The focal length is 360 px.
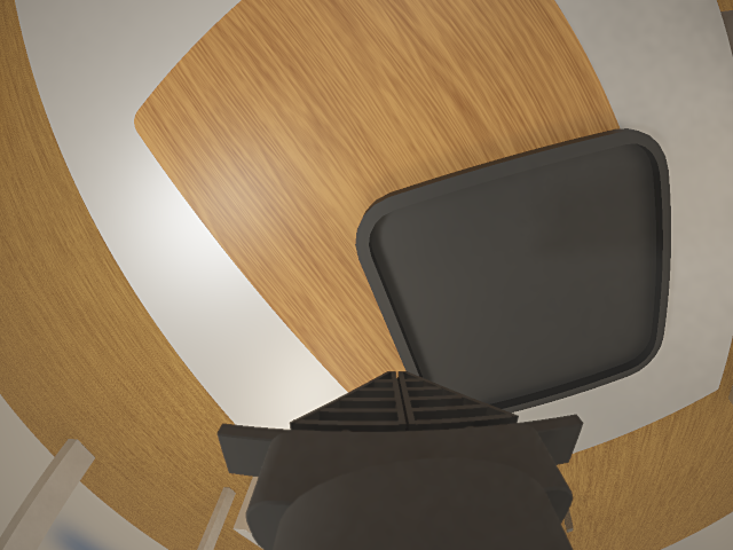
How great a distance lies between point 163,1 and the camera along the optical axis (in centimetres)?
15.8

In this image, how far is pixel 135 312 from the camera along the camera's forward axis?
1.177 metres

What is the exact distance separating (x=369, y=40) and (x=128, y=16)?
17.5cm

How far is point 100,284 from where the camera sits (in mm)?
1146

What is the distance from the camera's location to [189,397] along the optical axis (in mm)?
1360

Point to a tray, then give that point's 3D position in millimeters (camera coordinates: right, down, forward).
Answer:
[527, 269], at (102, -3, 211)

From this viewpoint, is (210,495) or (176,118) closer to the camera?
(176,118)

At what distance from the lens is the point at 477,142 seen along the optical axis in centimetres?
18.4

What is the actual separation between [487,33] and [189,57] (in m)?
0.177

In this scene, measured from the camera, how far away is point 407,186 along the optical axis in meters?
0.200

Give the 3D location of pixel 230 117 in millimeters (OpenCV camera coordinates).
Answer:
(-83, -96, 192)

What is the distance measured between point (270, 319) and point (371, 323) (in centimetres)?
7.6

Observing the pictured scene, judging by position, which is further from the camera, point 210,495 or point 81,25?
point 210,495

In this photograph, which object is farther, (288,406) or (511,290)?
(288,406)

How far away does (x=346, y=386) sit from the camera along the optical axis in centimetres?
27.9

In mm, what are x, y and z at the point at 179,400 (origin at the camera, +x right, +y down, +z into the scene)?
(-846, 566, 1388)

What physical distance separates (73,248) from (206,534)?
5.203 feet

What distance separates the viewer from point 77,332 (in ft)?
4.324
